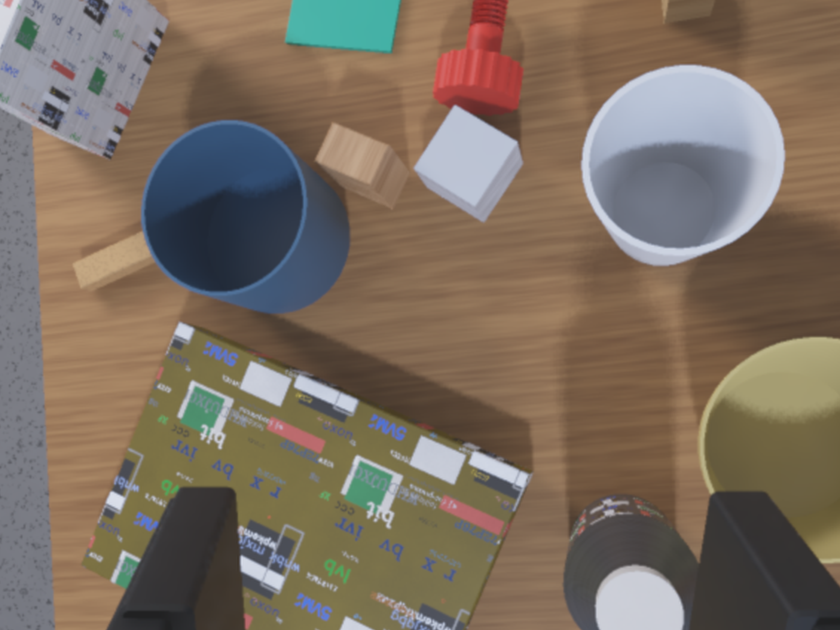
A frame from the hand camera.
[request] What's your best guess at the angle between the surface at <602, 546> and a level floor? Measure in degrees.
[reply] 66
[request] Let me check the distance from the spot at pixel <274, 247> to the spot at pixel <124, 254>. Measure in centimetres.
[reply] 9.6
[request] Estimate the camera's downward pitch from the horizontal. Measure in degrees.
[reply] 77
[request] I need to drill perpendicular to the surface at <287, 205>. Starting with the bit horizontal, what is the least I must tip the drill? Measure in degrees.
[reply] 90
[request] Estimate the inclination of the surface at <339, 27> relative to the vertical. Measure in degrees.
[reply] 90
